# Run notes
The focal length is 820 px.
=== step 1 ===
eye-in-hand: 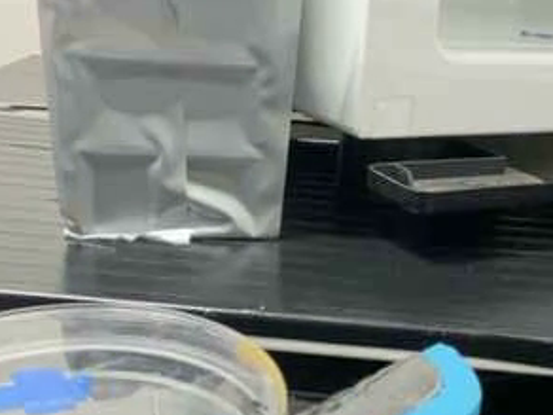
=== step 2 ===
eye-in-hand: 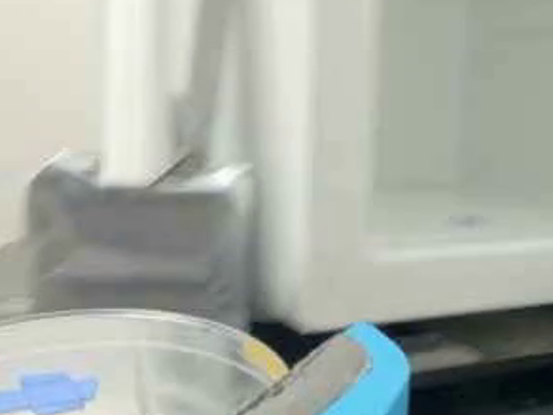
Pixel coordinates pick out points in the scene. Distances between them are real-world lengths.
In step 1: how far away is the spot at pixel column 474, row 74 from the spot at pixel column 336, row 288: approximately 12.1cm
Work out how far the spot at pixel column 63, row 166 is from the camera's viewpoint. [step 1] approximately 32.8cm
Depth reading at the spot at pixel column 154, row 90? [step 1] approximately 32.2cm
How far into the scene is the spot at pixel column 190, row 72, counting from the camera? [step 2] approximately 43.1cm
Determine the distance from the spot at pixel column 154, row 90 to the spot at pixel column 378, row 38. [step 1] approximately 8.9cm
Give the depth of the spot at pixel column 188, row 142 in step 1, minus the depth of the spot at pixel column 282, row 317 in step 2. -6.9cm
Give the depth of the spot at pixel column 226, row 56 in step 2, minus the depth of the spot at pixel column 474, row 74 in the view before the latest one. 8.0cm
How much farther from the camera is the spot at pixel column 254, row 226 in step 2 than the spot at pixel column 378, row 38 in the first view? 8.6cm
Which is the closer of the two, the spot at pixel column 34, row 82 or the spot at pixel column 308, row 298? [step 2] the spot at pixel column 308, row 298
